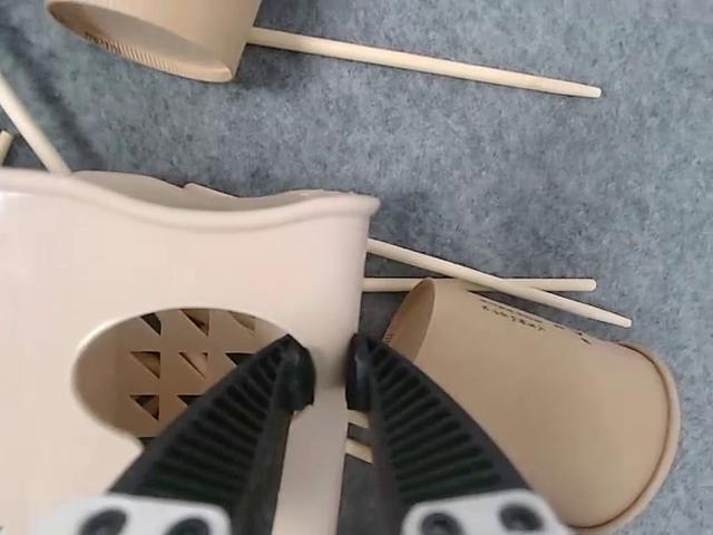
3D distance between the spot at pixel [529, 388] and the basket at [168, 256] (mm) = 118
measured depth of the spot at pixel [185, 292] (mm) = 116
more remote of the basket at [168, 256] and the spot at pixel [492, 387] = spot at pixel [492, 387]
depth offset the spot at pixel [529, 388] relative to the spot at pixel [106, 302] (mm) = 52
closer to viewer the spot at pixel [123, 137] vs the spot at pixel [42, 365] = spot at pixel [42, 365]
